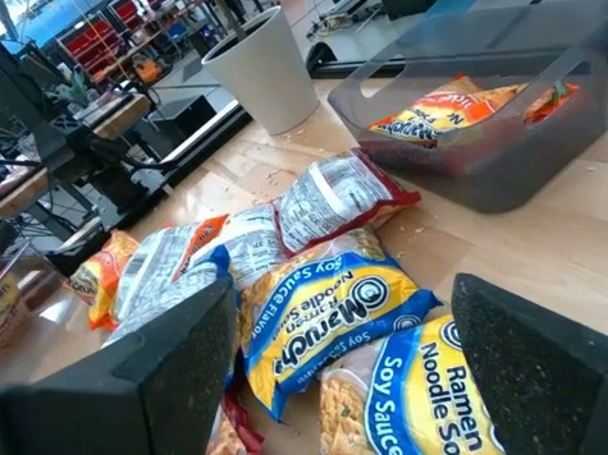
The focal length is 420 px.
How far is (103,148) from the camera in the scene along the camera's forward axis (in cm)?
62.5

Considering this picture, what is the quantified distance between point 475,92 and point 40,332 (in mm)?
607

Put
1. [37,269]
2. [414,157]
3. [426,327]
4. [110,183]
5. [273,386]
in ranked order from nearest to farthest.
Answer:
[426,327], [273,386], [414,157], [37,269], [110,183]

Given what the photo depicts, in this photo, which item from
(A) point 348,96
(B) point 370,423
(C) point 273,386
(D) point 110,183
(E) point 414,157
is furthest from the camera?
(D) point 110,183

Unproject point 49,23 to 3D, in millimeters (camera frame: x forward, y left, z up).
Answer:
(4210, 2596, 2081)

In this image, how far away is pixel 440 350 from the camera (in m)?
0.200

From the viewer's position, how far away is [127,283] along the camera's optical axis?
44.6 centimetres

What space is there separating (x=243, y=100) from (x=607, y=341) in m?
0.576

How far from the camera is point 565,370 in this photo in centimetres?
6.4

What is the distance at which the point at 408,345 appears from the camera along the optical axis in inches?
8.35

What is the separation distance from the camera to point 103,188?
0.663m

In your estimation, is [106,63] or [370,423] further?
[106,63]

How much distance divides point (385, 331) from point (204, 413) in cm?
16.6

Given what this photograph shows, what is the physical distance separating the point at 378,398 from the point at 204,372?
0.448ft

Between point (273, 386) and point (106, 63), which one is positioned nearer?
point (273, 386)

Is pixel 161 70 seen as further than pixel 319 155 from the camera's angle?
Yes

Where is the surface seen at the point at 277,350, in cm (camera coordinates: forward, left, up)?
(26.0, 1.7, -7.7)

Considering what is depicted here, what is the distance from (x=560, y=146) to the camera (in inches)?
10.90

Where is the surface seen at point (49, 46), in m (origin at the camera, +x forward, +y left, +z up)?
(4.300, 2.650, 1.884)

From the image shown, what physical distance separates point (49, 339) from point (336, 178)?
437 mm

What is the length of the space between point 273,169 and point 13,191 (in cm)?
178.5

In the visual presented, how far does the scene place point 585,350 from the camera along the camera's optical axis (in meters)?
0.064

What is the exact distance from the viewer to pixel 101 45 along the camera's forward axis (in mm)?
4445
